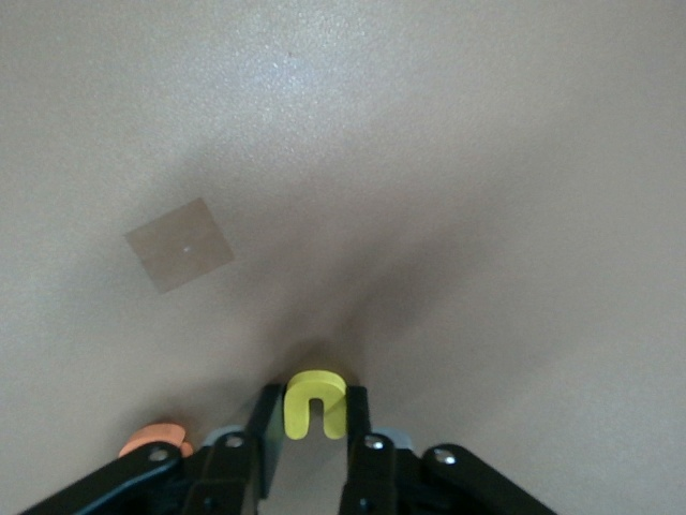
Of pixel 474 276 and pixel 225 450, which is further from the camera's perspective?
pixel 474 276

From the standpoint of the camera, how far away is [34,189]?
135mm

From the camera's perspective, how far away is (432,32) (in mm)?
132

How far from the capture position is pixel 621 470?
17.5 cm

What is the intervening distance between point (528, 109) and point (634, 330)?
9.6 centimetres

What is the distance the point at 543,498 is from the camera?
17.6 centimetres

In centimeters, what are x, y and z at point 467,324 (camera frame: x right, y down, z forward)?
(4.6, 2.4, 15.5)

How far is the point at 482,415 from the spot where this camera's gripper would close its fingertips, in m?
0.07

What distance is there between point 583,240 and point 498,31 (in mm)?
79

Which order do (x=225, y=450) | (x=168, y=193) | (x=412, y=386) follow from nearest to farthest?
(x=225, y=450) → (x=168, y=193) → (x=412, y=386)

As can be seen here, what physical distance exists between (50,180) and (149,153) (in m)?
0.03

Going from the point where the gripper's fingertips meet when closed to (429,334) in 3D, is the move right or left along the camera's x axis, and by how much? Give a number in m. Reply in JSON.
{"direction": "right", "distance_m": 0.042}

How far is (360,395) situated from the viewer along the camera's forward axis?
0.15 meters

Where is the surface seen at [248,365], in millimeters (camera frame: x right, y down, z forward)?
(-36, 39, 154)

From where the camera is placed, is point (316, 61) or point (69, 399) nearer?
point (316, 61)

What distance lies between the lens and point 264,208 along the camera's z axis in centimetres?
14.1

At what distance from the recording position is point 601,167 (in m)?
0.14

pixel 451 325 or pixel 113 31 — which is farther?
pixel 451 325

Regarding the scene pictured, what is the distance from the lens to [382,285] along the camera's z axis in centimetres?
15.0

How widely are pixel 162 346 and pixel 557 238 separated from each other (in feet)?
0.49

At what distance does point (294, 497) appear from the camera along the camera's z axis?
0.551 feet

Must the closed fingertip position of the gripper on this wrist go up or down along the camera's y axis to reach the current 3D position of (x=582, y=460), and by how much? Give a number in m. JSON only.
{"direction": "down", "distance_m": 0.025}

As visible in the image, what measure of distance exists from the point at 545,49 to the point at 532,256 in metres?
0.07

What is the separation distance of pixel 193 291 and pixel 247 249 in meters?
0.03

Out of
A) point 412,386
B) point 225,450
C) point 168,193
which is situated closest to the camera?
point 225,450

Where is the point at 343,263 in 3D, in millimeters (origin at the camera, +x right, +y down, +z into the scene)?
(-1, 1, 147)

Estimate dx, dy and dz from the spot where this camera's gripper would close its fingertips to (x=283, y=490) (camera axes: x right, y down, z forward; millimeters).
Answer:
(-14, 34, 3)
